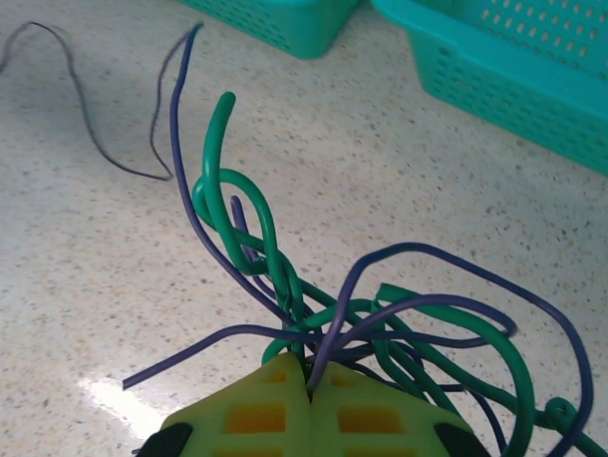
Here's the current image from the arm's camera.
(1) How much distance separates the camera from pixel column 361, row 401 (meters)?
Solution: ~0.07 meters
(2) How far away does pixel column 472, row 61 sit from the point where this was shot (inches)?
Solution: ~7 inches
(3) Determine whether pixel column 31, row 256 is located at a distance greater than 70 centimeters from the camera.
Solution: no
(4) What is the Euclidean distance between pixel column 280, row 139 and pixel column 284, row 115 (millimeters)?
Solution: ~19 millimeters
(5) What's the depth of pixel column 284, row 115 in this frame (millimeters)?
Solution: ~292 millimeters
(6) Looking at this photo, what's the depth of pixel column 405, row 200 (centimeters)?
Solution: ~27 centimeters
